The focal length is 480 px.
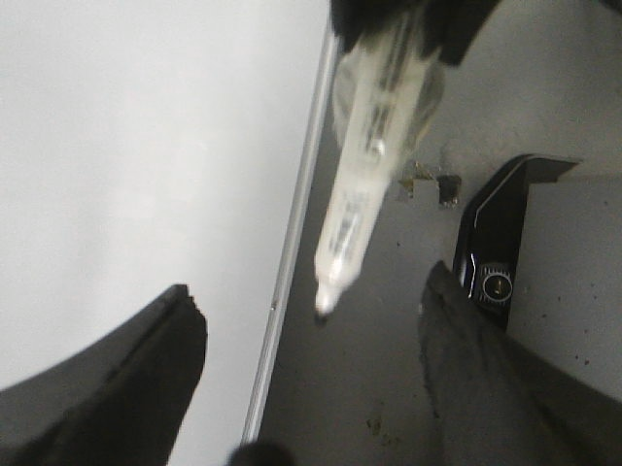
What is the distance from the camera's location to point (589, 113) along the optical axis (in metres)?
1.009

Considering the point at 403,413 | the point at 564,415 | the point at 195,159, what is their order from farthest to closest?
the point at 403,413 → the point at 195,159 → the point at 564,415

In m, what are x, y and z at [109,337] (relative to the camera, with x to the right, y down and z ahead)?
(-0.037, 0.023, 0.088)

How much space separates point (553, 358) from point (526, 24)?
2.454 feet

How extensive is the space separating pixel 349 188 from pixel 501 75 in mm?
1055

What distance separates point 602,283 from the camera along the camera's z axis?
58.6cm

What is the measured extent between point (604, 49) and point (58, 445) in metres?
1.221

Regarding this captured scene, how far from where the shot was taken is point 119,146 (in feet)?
0.999

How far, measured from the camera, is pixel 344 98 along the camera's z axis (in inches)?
4.61

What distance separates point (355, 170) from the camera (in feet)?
0.397

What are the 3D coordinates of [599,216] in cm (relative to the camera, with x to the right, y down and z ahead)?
(36.9, 0.7, 61.7)

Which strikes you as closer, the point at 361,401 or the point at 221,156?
the point at 221,156

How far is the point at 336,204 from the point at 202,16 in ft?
0.872

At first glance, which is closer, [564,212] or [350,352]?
[564,212]

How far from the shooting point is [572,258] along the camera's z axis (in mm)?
657

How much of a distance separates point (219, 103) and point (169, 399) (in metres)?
0.290

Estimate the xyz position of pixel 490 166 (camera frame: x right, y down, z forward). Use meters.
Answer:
(0.385, -0.097, 1.033)

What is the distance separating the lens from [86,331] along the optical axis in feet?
0.990

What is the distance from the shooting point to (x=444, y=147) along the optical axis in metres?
1.058

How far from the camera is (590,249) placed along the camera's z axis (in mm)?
622

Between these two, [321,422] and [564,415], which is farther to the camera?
[321,422]

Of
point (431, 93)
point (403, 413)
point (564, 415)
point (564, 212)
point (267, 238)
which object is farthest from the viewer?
point (403, 413)

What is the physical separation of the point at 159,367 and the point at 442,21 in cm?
8.9
